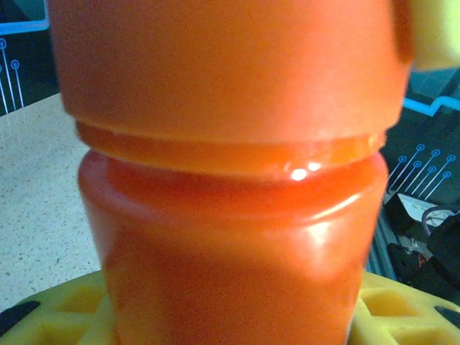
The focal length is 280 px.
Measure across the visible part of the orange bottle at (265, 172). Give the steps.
True size ≈ 5.8 cm
Edge pixels: (80, 172), (386, 172)
Size in pixels = 386 − 80 = 306 px
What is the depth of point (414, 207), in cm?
58.5
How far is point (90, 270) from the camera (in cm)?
33.0
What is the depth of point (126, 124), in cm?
4.2
